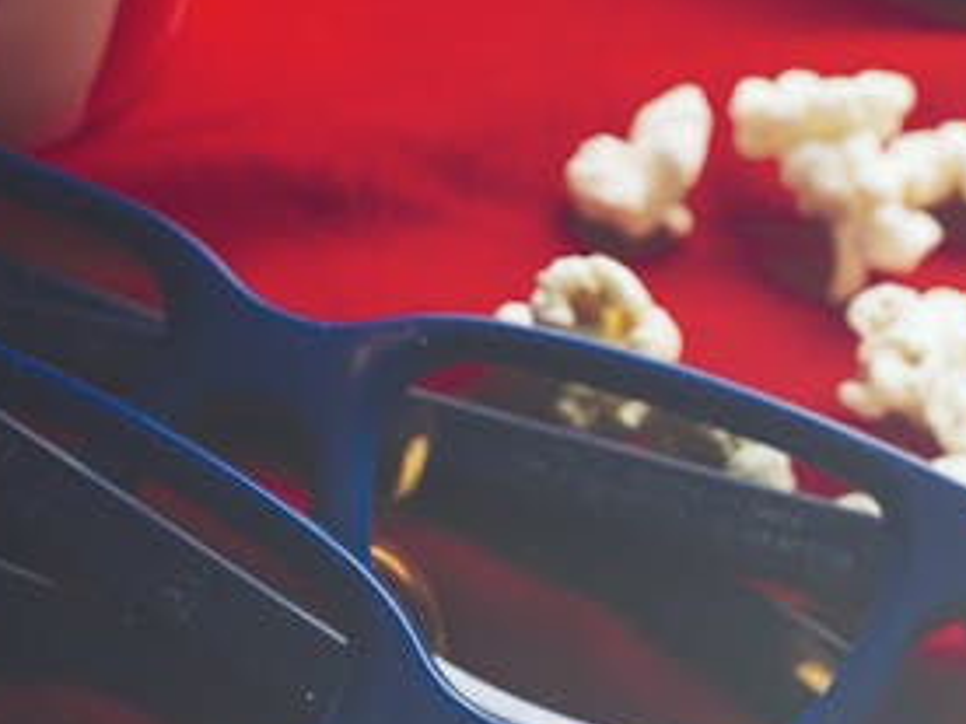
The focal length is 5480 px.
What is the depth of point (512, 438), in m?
0.552
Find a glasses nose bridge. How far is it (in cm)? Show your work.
Pixel: (278, 396)
Edges: (204, 327), (362, 477)
Apparent span = sqrt((362 - 204)^2 + (477 - 327)^2) = 218 px
Real span ≈ 2.2 cm
Distance = focal length * real span / apparent span = 5480 * 2.2 / 218 = 55.3 cm
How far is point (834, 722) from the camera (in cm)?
53.2
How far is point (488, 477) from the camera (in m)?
0.552
